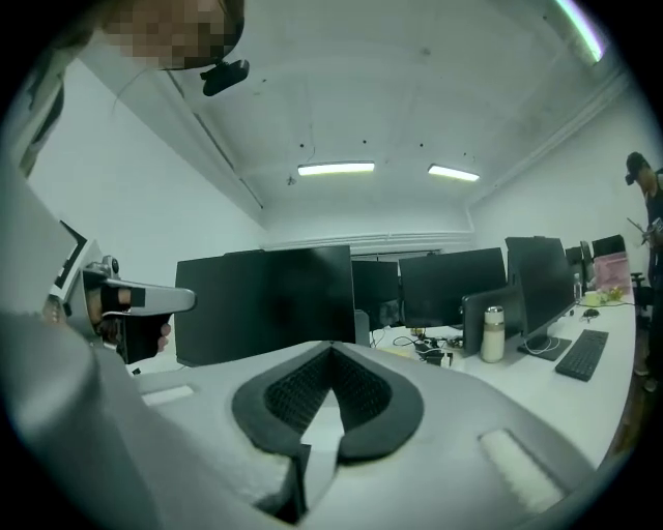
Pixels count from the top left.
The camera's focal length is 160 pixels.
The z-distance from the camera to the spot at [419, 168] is 2.6 m.
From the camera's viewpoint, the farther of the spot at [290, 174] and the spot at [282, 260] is the spot at [290, 174].
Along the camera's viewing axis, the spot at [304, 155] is 2.4 m out.
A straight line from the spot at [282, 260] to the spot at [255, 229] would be 3.0 m long.
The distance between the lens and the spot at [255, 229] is 2.9 m.
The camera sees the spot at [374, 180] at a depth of 3.0 m.
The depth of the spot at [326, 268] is 0.3 m.
